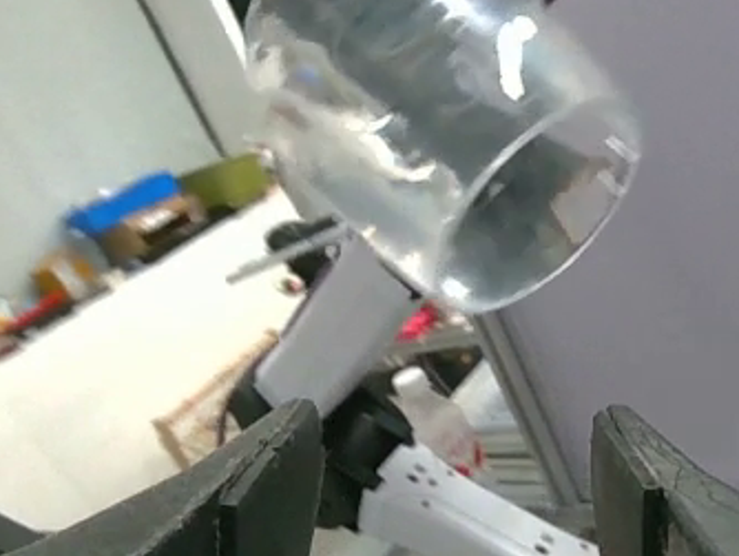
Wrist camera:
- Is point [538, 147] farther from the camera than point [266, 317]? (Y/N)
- N
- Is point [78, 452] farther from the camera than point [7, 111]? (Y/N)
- N
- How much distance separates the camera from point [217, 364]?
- The camera is 3.19 m from point [217, 364].
